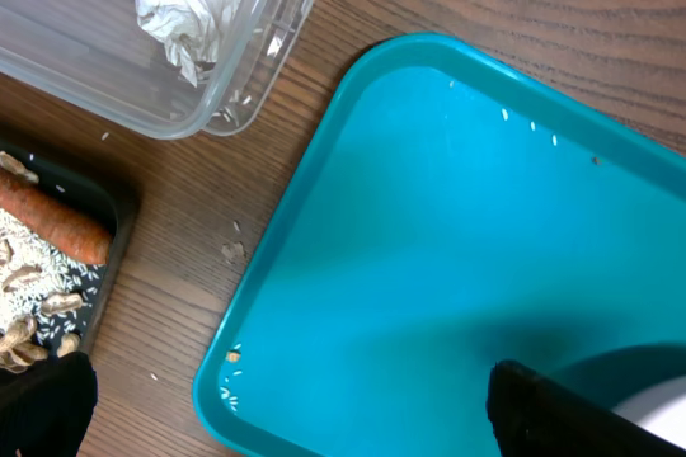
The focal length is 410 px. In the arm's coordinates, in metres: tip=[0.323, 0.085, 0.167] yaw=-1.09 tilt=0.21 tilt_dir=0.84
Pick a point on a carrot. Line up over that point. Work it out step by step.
Carrot: at (61, 226)
Where the gripper would land: (313, 212)
Error right in the image ≈ -0.153 m
Error up in the image ≈ -0.007 m
Image right, in the arm's axes = (cos(yaw), sin(yaw)) = (cos(-1.09), sin(-1.09)) = (0.462, -0.887)
Image up, in the arm's axes = (-sin(yaw), cos(yaw)) = (0.887, 0.462)
Move = error right · image right + error up · image up = -0.153 · (0.462, -0.887) + (-0.007) · (0.887, 0.462) = (-0.077, 0.132) m
Goal = tip + move = (0.323, 0.085) + (-0.077, 0.132) = (0.246, 0.217) m
Distance to move = √((-0.077)² + 0.132²) = 0.153 m
Lined up before moving (within 0.02 m)? 0.153 ≥ 0.02, so no
